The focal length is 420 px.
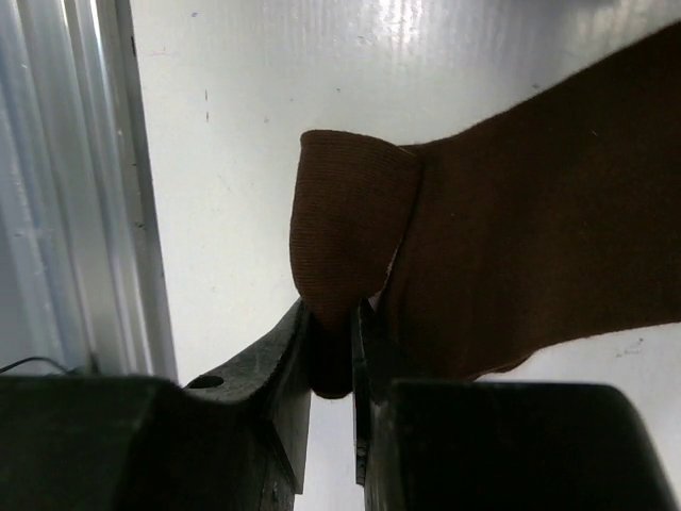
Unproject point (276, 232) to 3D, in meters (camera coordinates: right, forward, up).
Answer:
(-0.030, 0.172, 0.009)

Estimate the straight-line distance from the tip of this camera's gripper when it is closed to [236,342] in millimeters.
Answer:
73

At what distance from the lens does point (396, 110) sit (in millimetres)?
141

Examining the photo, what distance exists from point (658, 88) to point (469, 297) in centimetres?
8.0

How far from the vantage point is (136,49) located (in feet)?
0.561

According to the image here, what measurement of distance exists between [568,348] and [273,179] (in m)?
0.125

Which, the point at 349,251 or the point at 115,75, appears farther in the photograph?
the point at 115,75

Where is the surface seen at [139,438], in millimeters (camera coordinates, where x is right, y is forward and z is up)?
(-16, 33, -14)

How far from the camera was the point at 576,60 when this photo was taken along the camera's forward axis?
0.119 m

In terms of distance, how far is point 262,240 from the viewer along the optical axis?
176 millimetres

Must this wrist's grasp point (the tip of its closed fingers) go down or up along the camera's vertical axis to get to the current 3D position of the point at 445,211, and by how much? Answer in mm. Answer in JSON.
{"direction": "up", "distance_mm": 32}

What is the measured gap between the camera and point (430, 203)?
0.457 feet

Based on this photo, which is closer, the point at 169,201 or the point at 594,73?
the point at 594,73

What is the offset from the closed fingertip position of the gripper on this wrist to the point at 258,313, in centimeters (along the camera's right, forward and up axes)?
(-3.6, 3.9, -0.9)

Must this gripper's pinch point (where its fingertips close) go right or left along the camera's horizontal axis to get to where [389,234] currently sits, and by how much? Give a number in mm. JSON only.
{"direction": "right", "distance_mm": 19}

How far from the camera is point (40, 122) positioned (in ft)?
0.654

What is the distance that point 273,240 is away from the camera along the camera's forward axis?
174 millimetres

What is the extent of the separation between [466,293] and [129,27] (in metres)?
0.170

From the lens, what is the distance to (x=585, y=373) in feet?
0.473

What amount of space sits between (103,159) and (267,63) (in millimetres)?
97

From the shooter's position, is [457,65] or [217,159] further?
[217,159]

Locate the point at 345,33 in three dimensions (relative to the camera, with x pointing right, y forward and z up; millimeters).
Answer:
(-1, 140, 74)

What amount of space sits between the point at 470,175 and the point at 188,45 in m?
0.119

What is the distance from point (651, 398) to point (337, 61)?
156mm

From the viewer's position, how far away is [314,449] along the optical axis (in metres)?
0.201
